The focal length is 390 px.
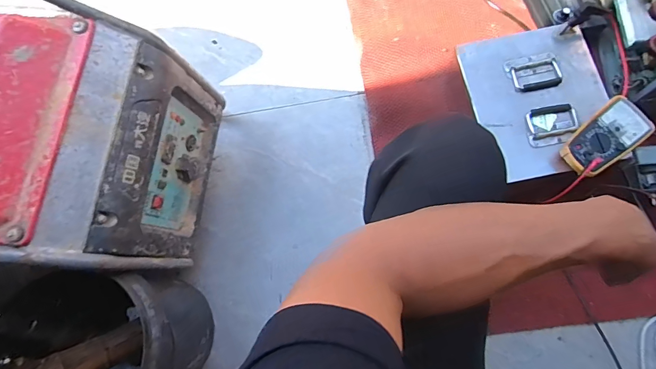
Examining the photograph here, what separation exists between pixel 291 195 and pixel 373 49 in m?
0.43

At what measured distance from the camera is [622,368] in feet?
2.43

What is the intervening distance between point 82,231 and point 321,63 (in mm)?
672

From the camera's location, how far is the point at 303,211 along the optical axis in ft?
3.02

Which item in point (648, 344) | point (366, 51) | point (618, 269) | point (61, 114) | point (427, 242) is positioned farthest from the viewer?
point (366, 51)

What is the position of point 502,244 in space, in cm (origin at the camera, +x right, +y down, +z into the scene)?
(14.7, 5.0, 31.1)

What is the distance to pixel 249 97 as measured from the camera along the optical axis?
101.7 centimetres

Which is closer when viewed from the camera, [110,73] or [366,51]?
[110,73]

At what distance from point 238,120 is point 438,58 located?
0.54 metres

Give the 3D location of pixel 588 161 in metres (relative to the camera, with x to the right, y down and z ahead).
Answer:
(0.466, -0.042, 0.644)

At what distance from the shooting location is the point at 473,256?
0.31 m

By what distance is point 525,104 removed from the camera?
730 millimetres

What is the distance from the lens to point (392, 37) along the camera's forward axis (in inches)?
39.30

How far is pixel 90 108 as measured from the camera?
0.62 metres

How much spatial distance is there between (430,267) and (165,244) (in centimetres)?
58.1

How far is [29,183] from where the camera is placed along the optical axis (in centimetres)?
57.6

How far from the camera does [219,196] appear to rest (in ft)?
3.07

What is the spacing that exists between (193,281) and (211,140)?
1.036 feet

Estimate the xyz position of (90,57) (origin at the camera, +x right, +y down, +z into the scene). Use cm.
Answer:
(-35.9, -19.6, 62.2)

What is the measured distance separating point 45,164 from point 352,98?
633 millimetres

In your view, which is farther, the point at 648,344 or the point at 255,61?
the point at 255,61

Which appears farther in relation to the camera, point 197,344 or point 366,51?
point 366,51

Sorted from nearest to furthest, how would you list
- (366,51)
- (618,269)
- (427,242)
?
(427,242) → (618,269) → (366,51)
